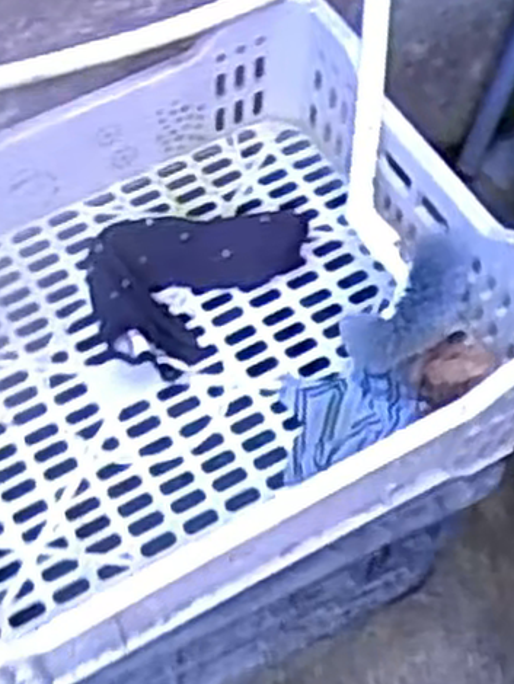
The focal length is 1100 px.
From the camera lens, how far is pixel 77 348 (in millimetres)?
881

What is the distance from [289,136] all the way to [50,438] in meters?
0.36

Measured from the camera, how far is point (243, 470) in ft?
2.71

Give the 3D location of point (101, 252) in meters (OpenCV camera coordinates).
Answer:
(-0.124, -0.071, 0.865)

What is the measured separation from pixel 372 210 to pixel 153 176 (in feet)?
0.67

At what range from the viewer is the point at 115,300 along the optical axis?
0.85 metres

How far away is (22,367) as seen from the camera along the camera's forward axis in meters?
0.87

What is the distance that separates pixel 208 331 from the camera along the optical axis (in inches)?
35.21

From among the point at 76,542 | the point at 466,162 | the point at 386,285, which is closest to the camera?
the point at 76,542

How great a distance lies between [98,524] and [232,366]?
6.64 inches

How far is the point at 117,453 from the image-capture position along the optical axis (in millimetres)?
836

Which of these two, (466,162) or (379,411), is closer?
(379,411)

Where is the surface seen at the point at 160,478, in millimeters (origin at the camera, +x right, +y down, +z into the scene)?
(-73, 103, 825)

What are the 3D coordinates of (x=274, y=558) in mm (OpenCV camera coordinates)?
(12, 158, 800)

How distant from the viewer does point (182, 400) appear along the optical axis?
2.825ft

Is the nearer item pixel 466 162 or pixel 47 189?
pixel 47 189

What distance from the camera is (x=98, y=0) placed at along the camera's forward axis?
834 millimetres

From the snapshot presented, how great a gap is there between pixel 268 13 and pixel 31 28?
203mm

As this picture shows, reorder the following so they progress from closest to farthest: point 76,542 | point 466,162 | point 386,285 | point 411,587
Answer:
point 76,542 < point 386,285 < point 411,587 < point 466,162

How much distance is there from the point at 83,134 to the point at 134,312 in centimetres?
15.9

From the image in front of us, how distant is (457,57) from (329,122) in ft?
1.01

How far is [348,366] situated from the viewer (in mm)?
868
